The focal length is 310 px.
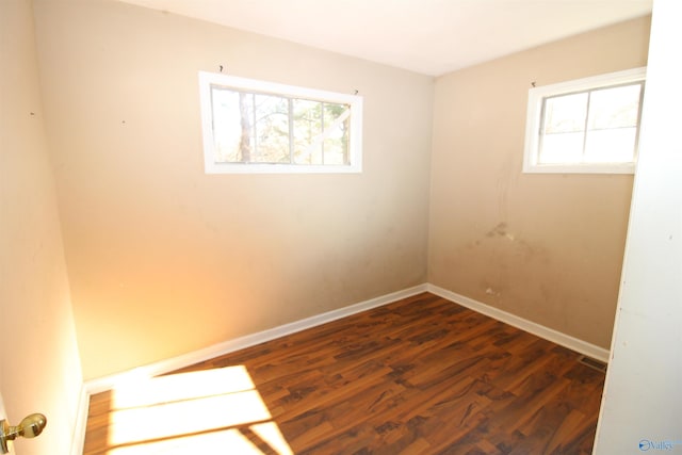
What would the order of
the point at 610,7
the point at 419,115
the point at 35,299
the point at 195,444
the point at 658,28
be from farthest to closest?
the point at 419,115 → the point at 610,7 → the point at 195,444 → the point at 35,299 → the point at 658,28

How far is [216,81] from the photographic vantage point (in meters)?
2.15

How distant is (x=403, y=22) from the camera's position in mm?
2123

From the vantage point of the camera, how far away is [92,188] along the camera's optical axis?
73.6 inches

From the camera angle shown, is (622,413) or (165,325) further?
(165,325)

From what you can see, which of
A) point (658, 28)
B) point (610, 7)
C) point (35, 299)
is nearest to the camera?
point (658, 28)

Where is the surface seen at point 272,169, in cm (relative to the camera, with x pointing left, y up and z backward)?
(55, 46, -245)

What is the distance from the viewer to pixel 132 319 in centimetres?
208

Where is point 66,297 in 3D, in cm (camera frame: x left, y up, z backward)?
(158, -41, -178)

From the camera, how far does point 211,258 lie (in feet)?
7.53

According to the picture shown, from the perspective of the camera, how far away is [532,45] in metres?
2.48

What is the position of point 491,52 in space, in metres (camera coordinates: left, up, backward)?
(-1.30, 1.51, -2.65)

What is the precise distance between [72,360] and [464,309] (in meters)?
3.16

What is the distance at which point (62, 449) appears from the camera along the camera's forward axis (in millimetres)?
1350

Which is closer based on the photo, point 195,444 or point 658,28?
point 658,28

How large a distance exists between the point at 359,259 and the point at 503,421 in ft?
5.62

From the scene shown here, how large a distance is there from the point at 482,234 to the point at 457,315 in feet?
2.76

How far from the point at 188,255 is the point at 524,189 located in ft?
9.14

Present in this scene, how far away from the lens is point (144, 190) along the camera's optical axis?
2.01 metres

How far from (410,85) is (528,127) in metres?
1.19

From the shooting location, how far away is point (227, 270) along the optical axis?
2371 mm

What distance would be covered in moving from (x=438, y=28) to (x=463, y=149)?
1242 millimetres
